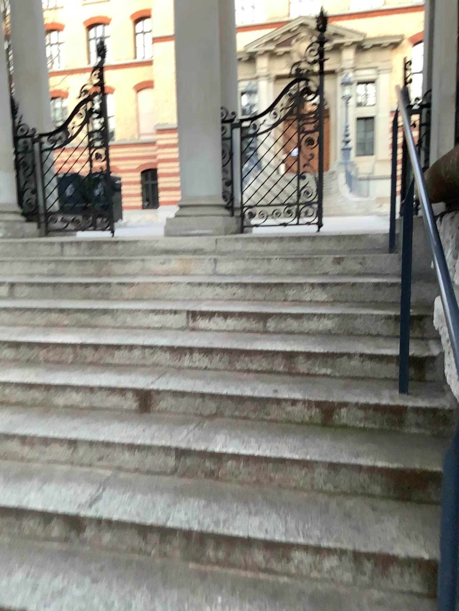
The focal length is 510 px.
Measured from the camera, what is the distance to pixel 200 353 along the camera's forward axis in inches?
112

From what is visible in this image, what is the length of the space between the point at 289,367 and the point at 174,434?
72 centimetres

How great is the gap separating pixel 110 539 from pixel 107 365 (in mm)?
1084

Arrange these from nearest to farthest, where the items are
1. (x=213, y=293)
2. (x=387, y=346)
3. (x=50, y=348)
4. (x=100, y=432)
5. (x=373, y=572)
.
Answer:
(x=373, y=572) → (x=100, y=432) → (x=387, y=346) → (x=50, y=348) → (x=213, y=293)

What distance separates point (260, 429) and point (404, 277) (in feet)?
3.76

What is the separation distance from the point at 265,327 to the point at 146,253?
1396mm

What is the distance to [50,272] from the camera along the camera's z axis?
12.7 ft

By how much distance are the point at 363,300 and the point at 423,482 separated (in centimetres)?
137

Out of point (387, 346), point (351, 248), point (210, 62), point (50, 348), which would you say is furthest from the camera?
point (210, 62)

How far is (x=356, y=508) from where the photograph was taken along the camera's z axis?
1.88 meters

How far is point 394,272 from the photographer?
3338 mm

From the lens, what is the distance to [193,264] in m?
3.73

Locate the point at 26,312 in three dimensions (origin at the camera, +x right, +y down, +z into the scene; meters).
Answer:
(-1.37, 0.09, 3.45)

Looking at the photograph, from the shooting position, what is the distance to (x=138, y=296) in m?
3.51

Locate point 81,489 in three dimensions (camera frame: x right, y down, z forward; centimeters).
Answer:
(-60, 77, 206)

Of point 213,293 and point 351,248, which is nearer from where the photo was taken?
point 213,293

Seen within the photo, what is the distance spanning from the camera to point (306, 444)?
7.14 ft

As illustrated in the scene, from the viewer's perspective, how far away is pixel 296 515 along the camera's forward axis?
1868mm

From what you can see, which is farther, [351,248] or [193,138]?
[193,138]

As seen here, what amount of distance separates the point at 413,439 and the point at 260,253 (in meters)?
1.94

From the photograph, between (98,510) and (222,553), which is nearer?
(222,553)

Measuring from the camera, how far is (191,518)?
6.18 feet

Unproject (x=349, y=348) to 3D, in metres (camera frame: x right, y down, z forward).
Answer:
(0.65, 0.27, 2.73)
